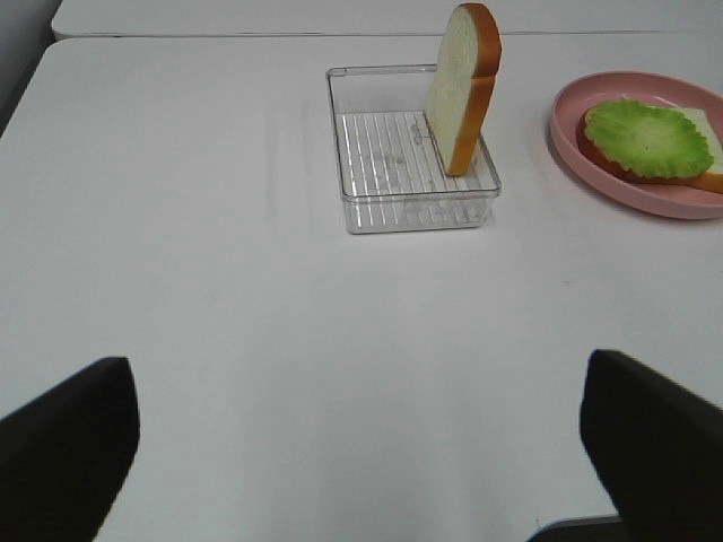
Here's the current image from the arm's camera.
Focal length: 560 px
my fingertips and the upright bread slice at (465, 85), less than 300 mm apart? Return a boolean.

false

